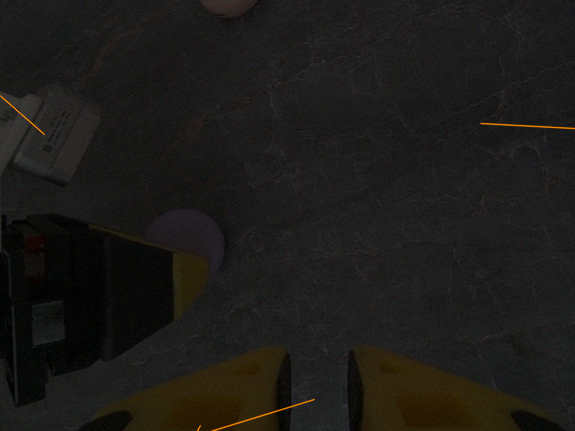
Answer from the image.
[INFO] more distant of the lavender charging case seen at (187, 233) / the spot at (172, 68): The spot at (172, 68)
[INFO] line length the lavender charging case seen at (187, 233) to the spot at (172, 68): 0.129 m
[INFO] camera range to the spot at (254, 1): 0.283 m
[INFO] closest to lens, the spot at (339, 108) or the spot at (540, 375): The spot at (540, 375)
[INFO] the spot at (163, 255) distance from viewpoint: 0.220 m
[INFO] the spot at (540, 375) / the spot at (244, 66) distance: 0.249 m
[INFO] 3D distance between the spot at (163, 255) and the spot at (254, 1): 0.178 m
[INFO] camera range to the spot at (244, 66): 0.289 m
